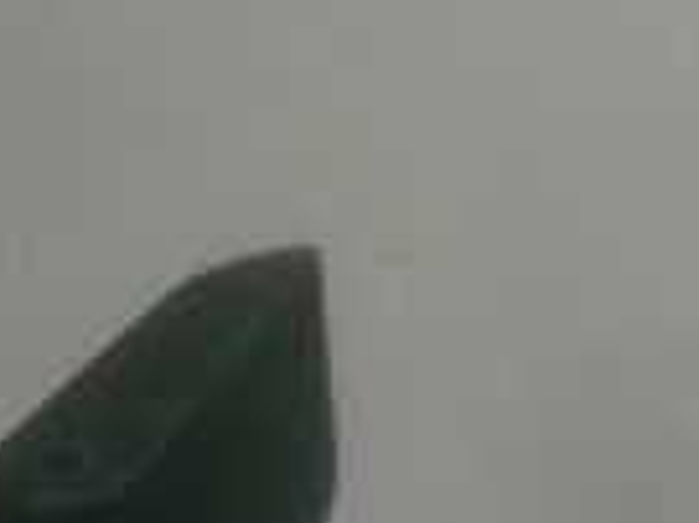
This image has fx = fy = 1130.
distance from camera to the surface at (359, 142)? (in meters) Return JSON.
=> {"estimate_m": 0.217}
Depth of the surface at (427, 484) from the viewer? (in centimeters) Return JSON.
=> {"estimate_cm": 16.5}
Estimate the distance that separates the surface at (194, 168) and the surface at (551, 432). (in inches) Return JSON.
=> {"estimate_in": 3.6}
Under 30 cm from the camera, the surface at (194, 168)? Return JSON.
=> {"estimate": true}
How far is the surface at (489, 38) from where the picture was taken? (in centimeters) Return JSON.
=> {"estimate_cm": 22.8}
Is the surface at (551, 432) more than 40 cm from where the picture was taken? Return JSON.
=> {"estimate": false}
